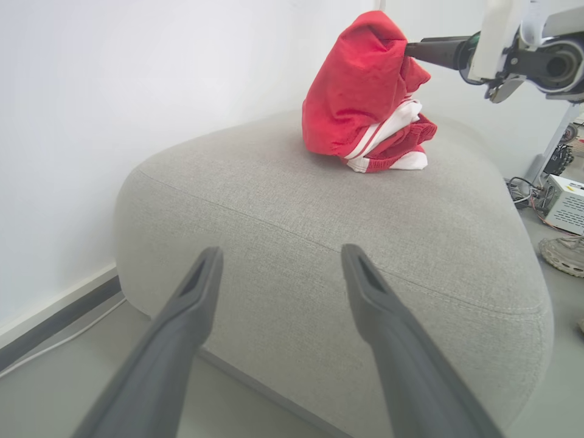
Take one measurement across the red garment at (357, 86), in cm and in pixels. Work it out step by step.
Real span: about 13.3 cm
Edge pixels: (319, 70), (418, 112)
Span in the image = sqrt((418 - 319)^2 + (112 - 70)^2) = 108 px
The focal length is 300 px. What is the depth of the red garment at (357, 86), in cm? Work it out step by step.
Distance from the camera = focal length * real span / span in the image = 300 * 13.3 / 108 = 36.9 cm
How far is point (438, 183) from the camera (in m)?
0.410
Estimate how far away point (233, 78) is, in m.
0.737
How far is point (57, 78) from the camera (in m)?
0.408
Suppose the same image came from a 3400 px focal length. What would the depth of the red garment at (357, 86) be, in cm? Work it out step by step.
Distance from the camera = focal length * real span / span in the image = 3400 * 13.3 / 108 = 418.7 cm
